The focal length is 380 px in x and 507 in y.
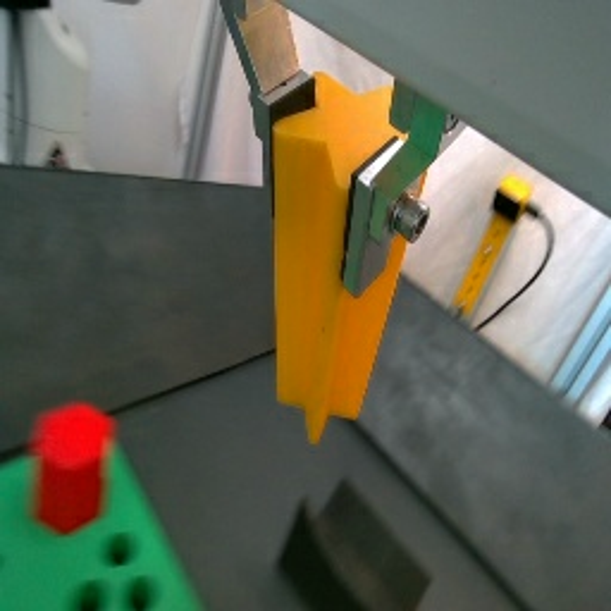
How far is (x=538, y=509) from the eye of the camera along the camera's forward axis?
476 mm

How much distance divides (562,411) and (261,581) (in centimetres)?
44.0

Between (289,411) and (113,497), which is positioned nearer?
(113,497)

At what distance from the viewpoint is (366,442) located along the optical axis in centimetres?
55.7

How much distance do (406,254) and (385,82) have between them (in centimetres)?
26.5

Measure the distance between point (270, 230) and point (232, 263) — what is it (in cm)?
10.2

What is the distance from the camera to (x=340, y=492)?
1.412 feet

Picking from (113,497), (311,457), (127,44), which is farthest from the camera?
(127,44)

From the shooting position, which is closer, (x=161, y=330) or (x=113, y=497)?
(x=113, y=497)

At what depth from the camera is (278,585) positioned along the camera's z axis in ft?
1.177

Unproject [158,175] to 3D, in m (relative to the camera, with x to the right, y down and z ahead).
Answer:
(-0.399, -0.285, 1.063)

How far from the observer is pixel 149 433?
0.424m

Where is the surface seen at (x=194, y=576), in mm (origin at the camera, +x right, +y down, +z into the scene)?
(-94, 182, 336)

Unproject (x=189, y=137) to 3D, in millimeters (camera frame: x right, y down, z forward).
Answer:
(-301, -356, 1033)

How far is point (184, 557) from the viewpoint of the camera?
1.130 feet

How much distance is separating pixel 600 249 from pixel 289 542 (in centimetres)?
54.9

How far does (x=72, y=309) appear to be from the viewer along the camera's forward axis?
1.302 feet

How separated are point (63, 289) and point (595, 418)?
715 mm

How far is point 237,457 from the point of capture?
44.8 cm

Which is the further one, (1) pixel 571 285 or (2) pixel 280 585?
(1) pixel 571 285

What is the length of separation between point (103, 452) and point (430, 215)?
0.607m

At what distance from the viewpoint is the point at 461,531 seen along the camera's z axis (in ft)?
1.590

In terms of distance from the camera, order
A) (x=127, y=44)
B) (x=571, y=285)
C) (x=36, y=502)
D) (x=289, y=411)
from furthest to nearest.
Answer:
(x=127, y=44)
(x=571, y=285)
(x=289, y=411)
(x=36, y=502)
